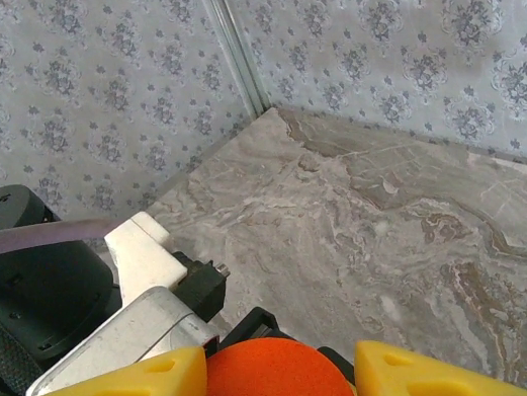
the round black motor housing left/right from fingers: left: 9.3 centimeters
gripper advance needed to reach the round black motor housing: 6.5 centimeters
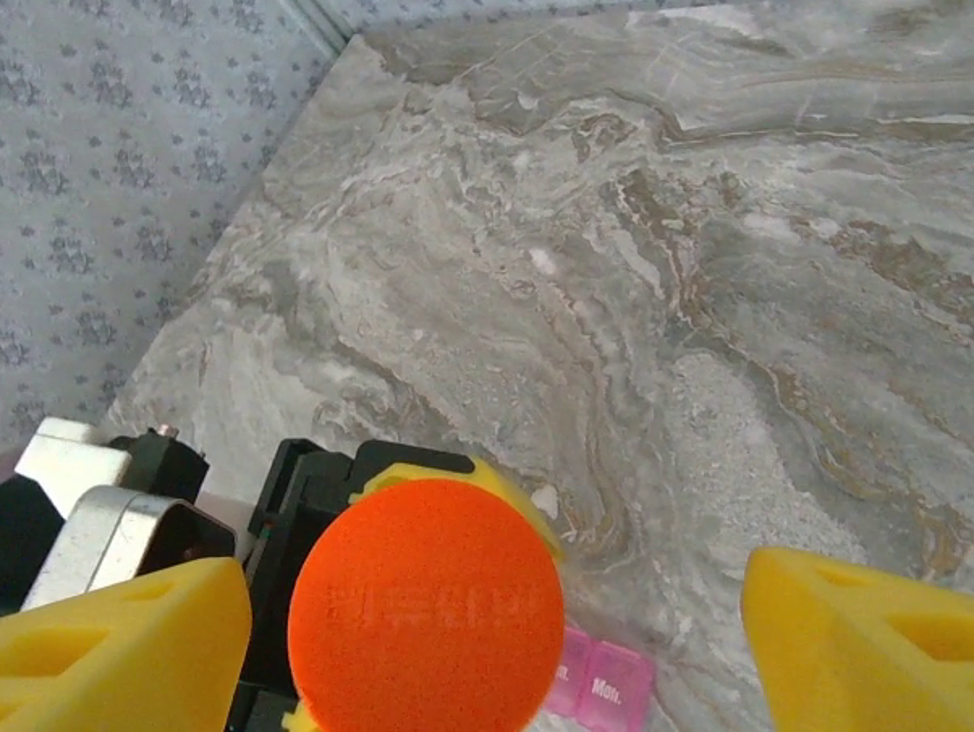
the round cap left/right from fingers: left: 1.1 centimeters
gripper advance needed to reach the round cap: 0.7 centimeters
